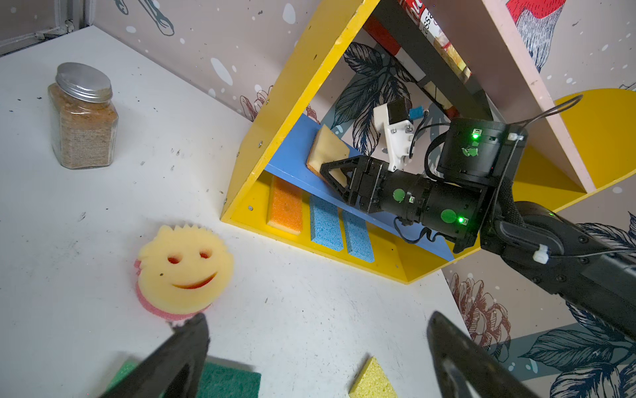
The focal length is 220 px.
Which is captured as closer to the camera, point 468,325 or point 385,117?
point 385,117

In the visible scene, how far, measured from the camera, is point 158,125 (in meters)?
0.404

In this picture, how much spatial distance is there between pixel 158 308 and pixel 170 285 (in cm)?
2.3

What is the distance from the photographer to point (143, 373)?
2.52 inches

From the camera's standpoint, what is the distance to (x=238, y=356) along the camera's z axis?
0.921ft

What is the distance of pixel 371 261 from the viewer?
0.535 metres

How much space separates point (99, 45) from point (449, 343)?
654 mm

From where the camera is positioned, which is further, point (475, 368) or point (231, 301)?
point (231, 301)

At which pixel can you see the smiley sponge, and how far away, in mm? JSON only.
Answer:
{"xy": [184, 265], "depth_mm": 267}

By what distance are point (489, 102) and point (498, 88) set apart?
0.239 m

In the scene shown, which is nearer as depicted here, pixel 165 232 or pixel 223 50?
pixel 165 232

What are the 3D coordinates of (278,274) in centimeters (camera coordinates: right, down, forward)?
(-6.5, 12.8, 38.4)

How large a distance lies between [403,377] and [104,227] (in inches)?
21.06

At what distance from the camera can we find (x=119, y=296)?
0.245 metres

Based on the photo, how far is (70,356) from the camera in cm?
20.2

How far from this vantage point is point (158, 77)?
0.473 metres

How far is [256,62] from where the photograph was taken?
1.799 feet

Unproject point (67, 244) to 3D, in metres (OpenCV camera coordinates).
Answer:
(-0.270, 0.052, 0.242)
